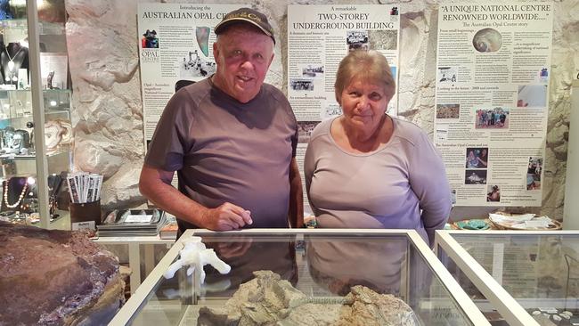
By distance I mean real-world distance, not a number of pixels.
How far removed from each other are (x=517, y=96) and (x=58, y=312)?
295cm

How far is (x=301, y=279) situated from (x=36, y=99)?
6.59 feet

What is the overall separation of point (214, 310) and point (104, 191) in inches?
93.9

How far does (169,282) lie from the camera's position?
3.52 feet

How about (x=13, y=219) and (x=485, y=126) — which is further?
(x=485, y=126)

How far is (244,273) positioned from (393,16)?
2347 millimetres

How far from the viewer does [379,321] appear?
3.25 ft

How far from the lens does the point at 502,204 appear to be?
318cm

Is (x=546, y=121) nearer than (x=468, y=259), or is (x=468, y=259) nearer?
(x=468, y=259)

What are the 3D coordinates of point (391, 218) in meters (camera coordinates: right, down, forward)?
(0.35, 0.19, 1.64)

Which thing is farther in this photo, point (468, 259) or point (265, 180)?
point (265, 180)

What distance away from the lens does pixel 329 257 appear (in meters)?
1.24

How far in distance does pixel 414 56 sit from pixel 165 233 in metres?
1.93

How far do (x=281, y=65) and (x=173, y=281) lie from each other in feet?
7.36

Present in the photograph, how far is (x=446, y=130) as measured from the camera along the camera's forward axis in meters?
3.14

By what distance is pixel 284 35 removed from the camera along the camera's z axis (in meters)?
3.09

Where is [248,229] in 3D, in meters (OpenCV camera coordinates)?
(-0.12, 0.20, 1.43)

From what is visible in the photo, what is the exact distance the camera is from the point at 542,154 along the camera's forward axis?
3.11 m

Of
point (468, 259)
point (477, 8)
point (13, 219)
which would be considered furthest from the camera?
point (477, 8)

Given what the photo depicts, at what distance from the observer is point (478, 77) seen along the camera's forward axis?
307 cm

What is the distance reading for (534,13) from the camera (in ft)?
9.82

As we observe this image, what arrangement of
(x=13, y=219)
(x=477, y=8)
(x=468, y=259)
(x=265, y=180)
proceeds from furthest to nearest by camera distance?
1. (x=477, y=8)
2. (x=13, y=219)
3. (x=265, y=180)
4. (x=468, y=259)

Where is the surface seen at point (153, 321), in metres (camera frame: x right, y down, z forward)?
(-0.28, 0.32, 0.96)
